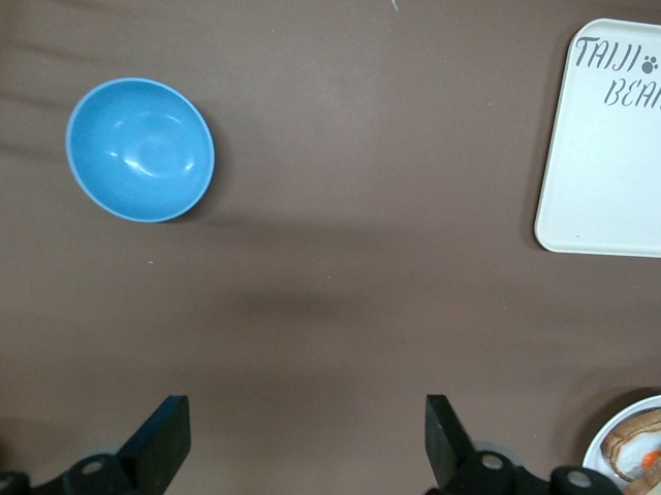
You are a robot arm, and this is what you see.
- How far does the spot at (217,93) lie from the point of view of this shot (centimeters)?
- Its depth is about 42.2 centimeters.
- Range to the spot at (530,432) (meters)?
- Depth: 0.571 meters.
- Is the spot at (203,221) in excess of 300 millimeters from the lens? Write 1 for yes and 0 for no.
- 1
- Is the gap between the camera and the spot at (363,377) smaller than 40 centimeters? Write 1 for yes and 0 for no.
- 0
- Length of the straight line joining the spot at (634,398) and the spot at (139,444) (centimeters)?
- It comes to 69.3 centimeters.
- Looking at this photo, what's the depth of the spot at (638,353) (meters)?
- Maybe 0.558 meters.
